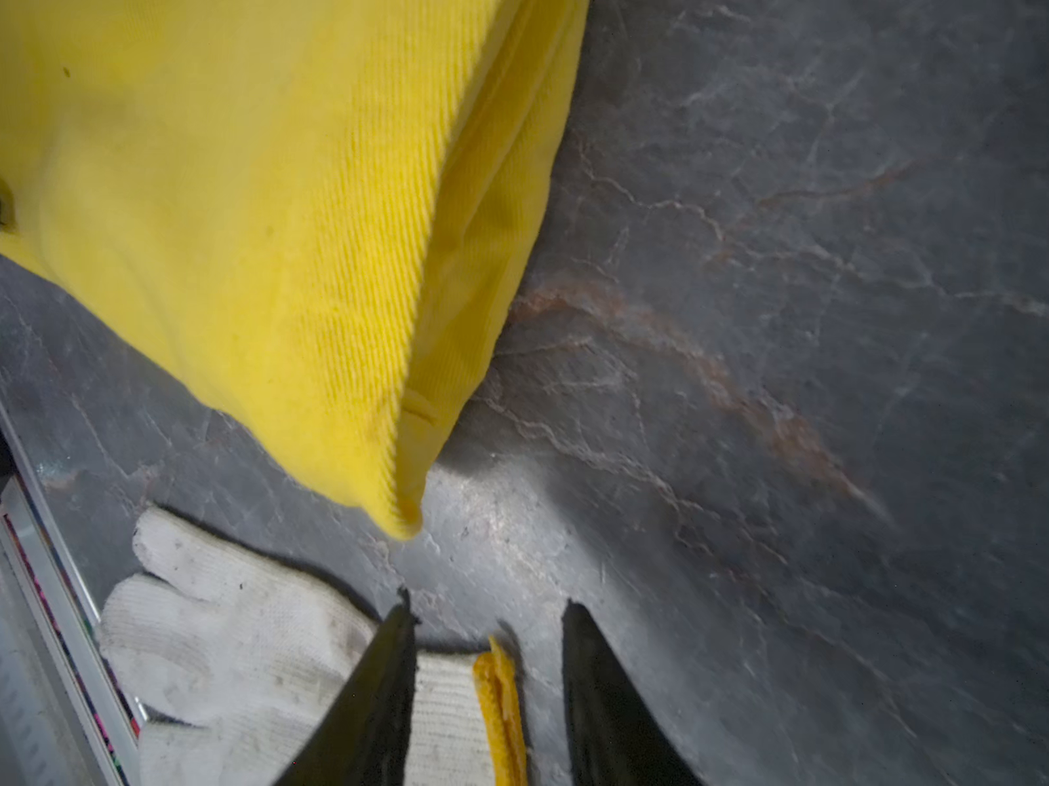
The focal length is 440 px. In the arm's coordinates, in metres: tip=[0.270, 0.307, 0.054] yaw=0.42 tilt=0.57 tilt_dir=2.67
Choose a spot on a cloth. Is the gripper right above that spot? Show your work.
Cloth: at (267, 175)
Where the gripper would land: (532, 561)
Offset right in the picture ≈ -0.050 m
Offset up in the picture ≈ 0.095 m
Picture right, in the arm's axes = (cos(yaw), sin(yaw)) = (cos(0.42), sin(0.42)) = (0.913, 0.408)
Picture up, in the arm's axes = (-sin(yaw), cos(yaw)) = (-0.408, 0.913)
Move = offset right × picture right + offset up × picture up = -0.050 × (0.913, 0.408) + 0.095 × (-0.408, 0.913) = (-0.084, 0.066) m
New position = tip + move = (0.270, 0.307) + (-0.084, 0.066) = (0.186, 0.373) m
Distance to move = √((-0.084)² + 0.066²) = 0.107 m
Lined up (within 0.02 m)? 0.107 ≥ 0.02, so no
